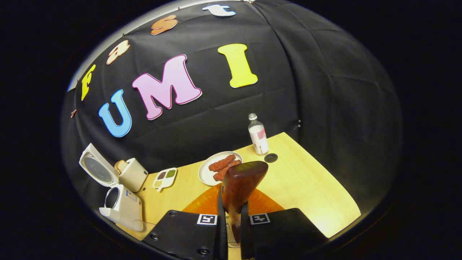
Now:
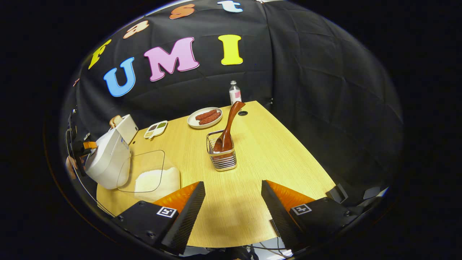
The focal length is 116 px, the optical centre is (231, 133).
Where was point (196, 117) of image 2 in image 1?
[209, 167]
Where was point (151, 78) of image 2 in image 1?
[148, 116]
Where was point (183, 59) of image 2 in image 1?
[179, 86]
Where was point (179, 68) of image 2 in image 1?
[177, 100]
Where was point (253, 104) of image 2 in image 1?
[281, 138]
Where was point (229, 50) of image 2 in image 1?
[236, 65]
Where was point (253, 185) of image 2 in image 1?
out of view
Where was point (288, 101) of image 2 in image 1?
[320, 122]
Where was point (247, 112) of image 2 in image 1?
[275, 155]
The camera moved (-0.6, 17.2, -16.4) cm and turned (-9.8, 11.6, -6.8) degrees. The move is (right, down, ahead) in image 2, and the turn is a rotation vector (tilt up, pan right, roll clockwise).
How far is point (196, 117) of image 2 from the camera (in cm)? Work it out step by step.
In image 1: (209, 167)
Lens distortion: too large to triangulate
Estimated depth ≈ 66.0 cm
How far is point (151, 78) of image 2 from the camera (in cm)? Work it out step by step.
In image 1: (148, 116)
Lens distortion: too large to triangulate
Estimated depth ≈ 56.7 cm
